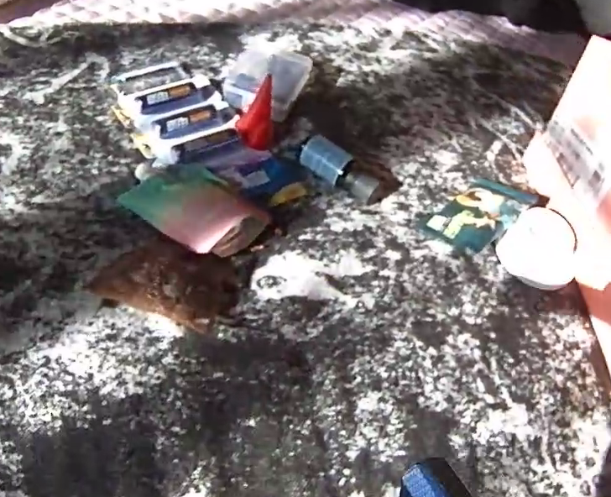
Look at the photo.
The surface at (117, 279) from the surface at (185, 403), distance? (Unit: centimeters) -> roughly 8.1 cm
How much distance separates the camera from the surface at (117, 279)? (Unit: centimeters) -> roughly 30.5 cm
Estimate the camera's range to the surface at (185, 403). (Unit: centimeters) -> roughly 27.0 cm
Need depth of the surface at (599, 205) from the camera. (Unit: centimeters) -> roughly 38.3 cm
